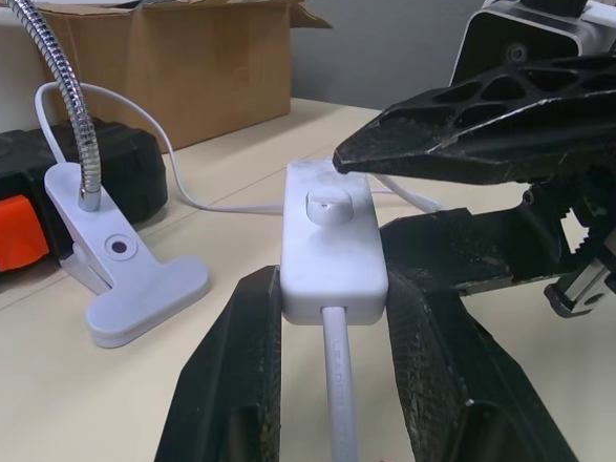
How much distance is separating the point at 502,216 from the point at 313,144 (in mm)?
386

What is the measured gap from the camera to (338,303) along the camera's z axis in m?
0.090

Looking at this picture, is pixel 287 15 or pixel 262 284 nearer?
pixel 262 284

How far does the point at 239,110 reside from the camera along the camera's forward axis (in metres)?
0.549

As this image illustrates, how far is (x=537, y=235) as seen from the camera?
133 mm

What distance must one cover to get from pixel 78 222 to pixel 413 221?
0.632 ft

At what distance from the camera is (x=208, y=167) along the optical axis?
1.425 ft

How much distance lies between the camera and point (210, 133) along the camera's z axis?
51.9 cm

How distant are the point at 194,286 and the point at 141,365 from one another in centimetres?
5.6

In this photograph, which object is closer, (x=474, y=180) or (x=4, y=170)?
(x=474, y=180)

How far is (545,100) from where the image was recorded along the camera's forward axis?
0.249 ft

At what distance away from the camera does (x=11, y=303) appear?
0.781 ft

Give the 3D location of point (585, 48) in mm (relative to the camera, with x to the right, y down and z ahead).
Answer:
(83, -54, 125)

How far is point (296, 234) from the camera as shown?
10.0cm

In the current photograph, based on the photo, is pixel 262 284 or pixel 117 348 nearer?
pixel 262 284

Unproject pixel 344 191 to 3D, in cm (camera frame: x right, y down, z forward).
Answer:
(0.9, -1.0, 10.3)

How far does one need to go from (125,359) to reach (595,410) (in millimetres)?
215
